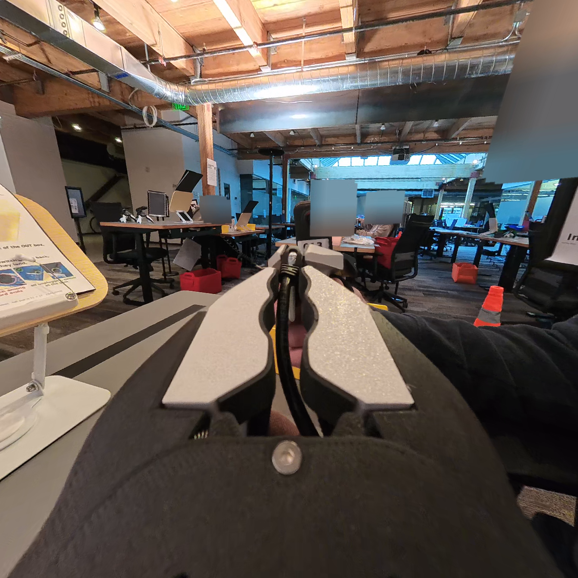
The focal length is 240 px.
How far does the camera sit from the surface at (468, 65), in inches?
About 112.8 in
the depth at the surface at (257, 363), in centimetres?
About 7.3 cm
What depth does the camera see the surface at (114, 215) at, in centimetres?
About 265.3 cm
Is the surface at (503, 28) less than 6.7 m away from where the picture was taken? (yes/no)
Yes
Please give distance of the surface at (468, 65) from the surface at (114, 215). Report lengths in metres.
About 4.428 m
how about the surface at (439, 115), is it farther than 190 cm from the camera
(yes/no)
Yes
